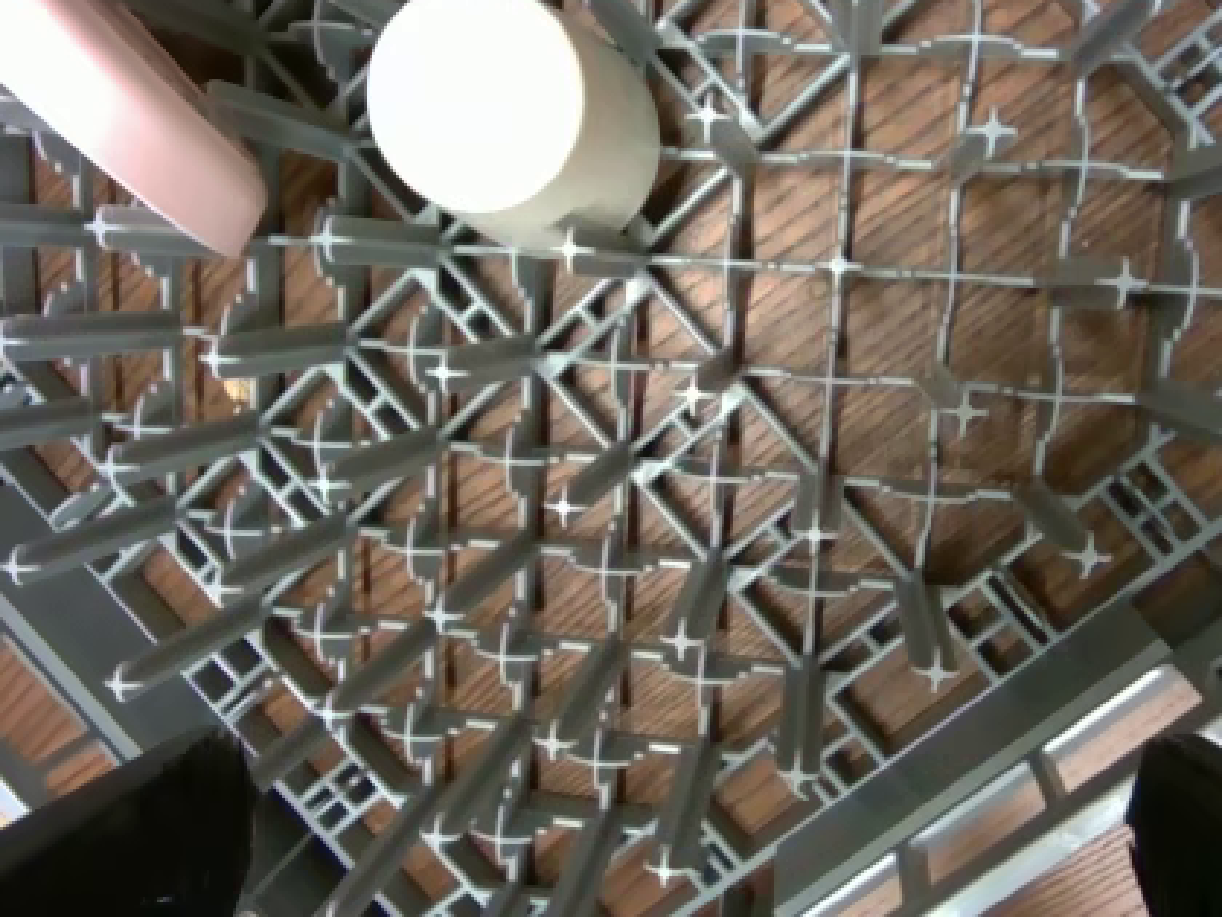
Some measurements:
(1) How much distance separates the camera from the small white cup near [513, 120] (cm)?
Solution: 24
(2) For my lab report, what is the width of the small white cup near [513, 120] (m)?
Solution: 0.06
